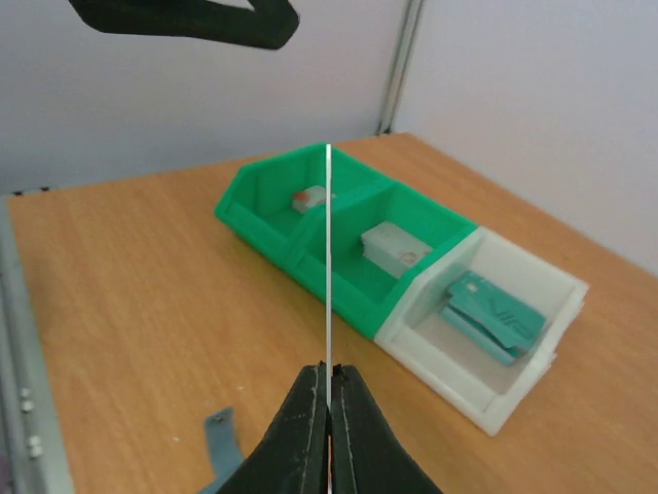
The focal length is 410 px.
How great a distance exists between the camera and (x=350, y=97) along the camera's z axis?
811mm

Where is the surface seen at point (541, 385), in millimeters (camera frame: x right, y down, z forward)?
(205, 135, 382)

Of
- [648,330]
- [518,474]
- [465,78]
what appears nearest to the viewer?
[518,474]

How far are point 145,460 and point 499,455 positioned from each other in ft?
0.88

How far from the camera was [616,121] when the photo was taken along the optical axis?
21.77 inches

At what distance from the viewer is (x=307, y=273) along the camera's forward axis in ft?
1.31

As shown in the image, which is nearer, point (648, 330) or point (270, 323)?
point (270, 323)

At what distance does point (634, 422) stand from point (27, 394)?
1.689 ft

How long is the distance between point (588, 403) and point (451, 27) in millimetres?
634

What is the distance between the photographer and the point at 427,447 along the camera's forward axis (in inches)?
12.52

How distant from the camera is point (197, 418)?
30.8 cm

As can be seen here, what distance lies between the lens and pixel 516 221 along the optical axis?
627 millimetres

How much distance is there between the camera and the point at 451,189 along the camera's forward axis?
26.79 inches

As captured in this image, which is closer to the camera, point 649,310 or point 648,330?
point 648,330

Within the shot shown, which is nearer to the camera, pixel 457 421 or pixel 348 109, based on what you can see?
pixel 457 421

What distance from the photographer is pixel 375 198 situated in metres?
0.47

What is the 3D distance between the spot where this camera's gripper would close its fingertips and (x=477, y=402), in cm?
26.4

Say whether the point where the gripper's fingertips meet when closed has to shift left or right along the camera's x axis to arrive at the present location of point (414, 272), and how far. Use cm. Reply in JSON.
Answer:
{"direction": "right", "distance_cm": 7.9}

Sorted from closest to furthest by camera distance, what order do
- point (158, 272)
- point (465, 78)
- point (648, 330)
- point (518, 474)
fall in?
point (518, 474), point (158, 272), point (648, 330), point (465, 78)

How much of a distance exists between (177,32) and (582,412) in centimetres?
43.0

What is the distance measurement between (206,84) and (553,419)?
0.62 meters

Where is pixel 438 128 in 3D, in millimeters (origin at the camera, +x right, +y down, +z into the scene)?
(222, -229, 797)

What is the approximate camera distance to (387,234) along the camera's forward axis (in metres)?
0.49

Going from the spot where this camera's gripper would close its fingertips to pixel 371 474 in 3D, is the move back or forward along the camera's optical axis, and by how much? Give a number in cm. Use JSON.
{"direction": "back", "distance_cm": 4.2}

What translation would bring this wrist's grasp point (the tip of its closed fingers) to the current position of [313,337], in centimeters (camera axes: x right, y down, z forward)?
(-1.3, 5.5, 29.2)

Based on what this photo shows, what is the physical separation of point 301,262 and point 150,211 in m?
0.23

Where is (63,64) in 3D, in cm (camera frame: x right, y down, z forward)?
(-33.2, -22.7, 50.6)
